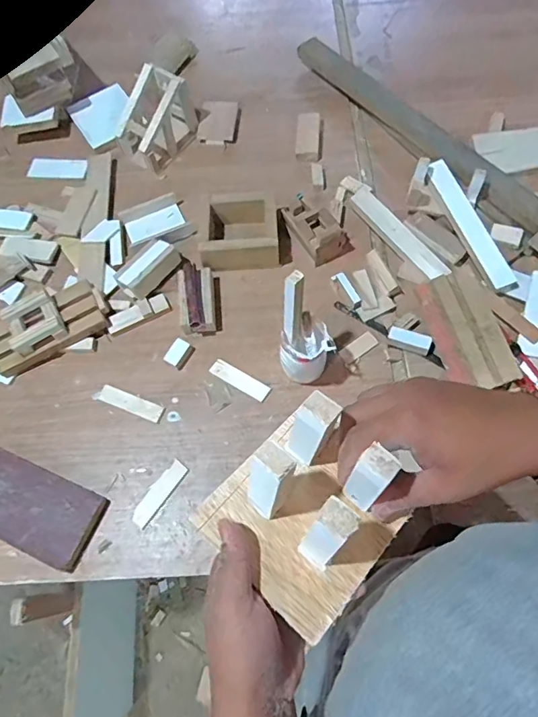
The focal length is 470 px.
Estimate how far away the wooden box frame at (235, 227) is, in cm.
73.4
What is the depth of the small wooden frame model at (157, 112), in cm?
80.6
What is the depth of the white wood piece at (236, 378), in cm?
66.6
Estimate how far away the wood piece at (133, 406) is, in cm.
66.1
